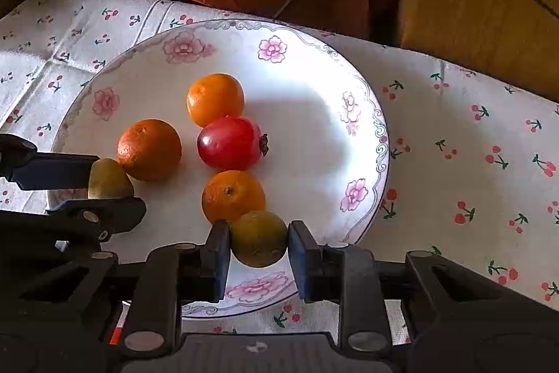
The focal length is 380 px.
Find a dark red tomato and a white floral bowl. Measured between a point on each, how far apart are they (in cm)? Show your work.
Dark red tomato: pixel (229, 144), depth ~ 19.2 cm
White floral bowl: pixel (323, 170), depth ~ 20.0 cm
Offset across the image ~ 5.1 cm
Depth offset = 20.0 - 19.2 = 0.8 cm
Straight-line distance = sqrt(offset across the image**2 + depth offset**2) = sqrt(5.1**2 + 0.8**2) = 5.2 cm
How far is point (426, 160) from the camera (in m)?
0.20
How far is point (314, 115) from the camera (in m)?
0.22
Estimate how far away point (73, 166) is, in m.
0.17
